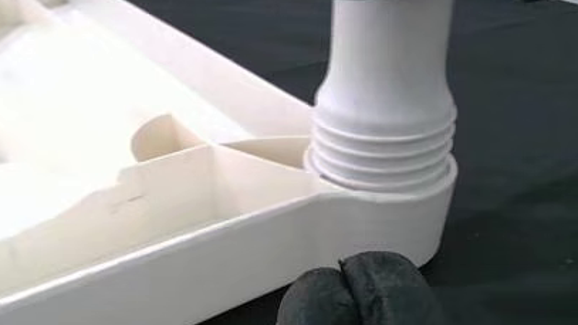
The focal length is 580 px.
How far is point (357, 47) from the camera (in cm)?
17.0
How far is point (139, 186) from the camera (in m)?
0.199
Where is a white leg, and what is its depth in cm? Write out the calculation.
Pixel: (385, 112)
Endpoints: (325, 78), (449, 92)
Span in pixels = sqrt((449 - 325)**2 + (92 - 78)**2) = 125 px
True span ~ 4.0 cm
Distance from the camera = focal length * true span / span in pixels = 580 * 4.0 / 125 = 18.6 cm
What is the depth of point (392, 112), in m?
0.175
